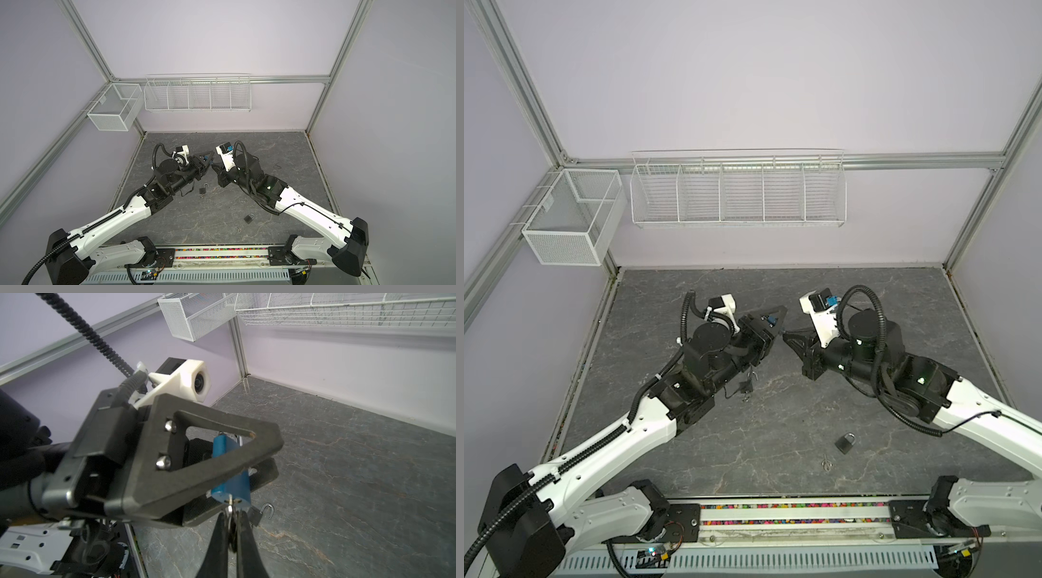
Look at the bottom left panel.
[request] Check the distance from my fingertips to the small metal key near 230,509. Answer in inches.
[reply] 0.3
